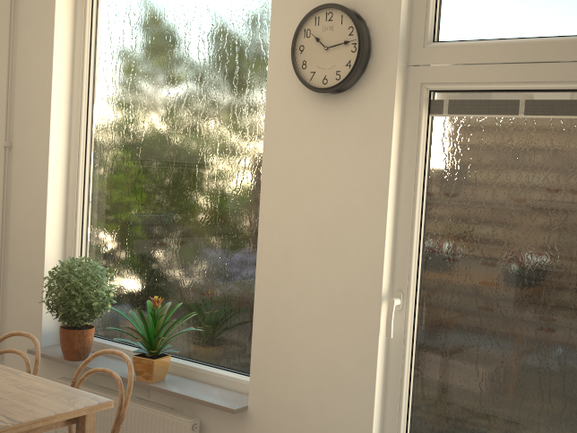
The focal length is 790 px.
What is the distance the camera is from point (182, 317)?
3951 mm

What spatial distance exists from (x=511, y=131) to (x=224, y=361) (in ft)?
6.11

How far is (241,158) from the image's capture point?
12.8ft

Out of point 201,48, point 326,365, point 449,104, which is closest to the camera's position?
point 449,104

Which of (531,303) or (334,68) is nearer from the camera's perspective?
(531,303)

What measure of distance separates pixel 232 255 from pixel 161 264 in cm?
50

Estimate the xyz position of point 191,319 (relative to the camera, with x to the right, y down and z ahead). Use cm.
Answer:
(-50, 53, 413)

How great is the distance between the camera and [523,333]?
2962 mm

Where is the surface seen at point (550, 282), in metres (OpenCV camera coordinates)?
(0.97, 0.25, 2.89)

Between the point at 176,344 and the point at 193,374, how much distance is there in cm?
21

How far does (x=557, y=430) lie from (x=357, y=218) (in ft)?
3.73

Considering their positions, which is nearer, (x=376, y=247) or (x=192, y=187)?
(x=376, y=247)

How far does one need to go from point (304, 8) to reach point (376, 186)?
0.86m

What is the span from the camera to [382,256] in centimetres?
321

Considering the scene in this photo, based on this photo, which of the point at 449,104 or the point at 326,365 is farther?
the point at 326,365

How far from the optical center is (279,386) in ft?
11.6

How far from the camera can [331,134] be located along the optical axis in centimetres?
336

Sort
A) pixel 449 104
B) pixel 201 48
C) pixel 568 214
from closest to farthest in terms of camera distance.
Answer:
1. pixel 568 214
2. pixel 449 104
3. pixel 201 48

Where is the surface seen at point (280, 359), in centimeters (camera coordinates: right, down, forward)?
(-3, 64, 354)

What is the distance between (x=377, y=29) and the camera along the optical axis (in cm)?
322

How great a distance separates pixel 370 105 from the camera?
3.24m

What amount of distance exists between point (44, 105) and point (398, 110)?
7.49 feet

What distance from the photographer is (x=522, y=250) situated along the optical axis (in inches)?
117
